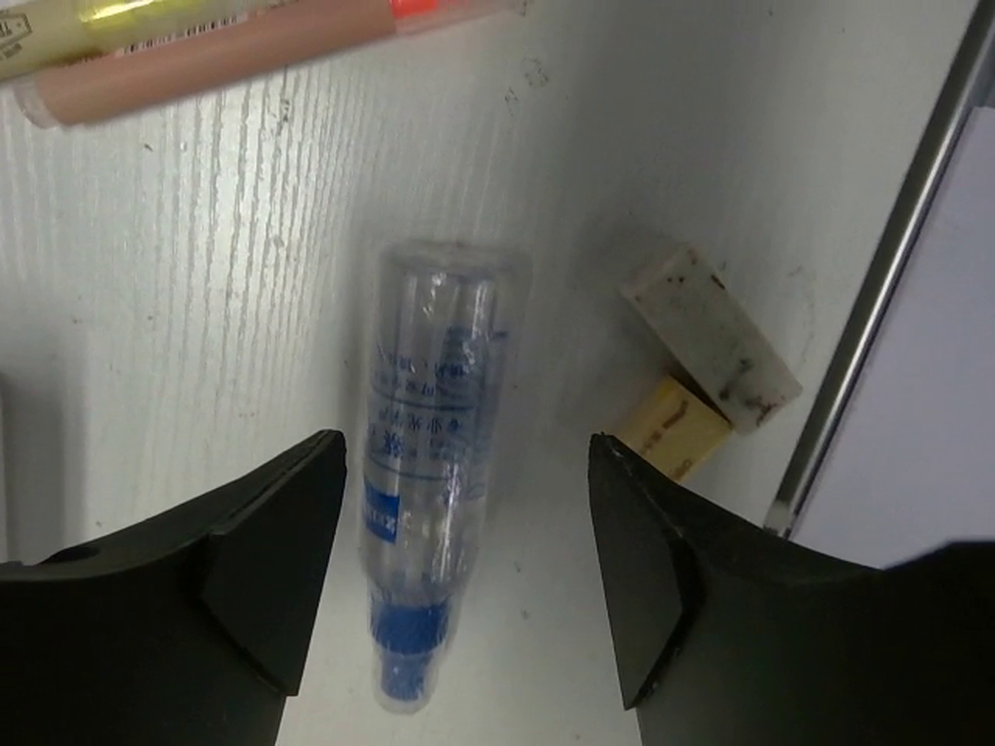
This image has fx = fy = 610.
Input: Can you confirm the jaws are lined up with the tan eraser block @ 675,431 to within 3 centimeters?
(1) Yes
(2) No
Output: 2
Input: How far ahead of your fingertips is the tube @ 229,50, counting only the way the gripper faces?
(1) 7.8 centimeters
(2) 17.4 centimeters
(3) 11.6 centimeters
(4) 5.2 centimeters
Output: 4
Input: How far is the tube @ 229,50 displaced sideways from the gripper fingers?
(1) 4.9 centimeters to the left
(2) 4.9 centimeters to the right
Output: 1
Input: Measured only along the gripper's pointing direction, how far away from the fingertips is the tan eraser block @ 675,431?
Output: 1.1 centimeters
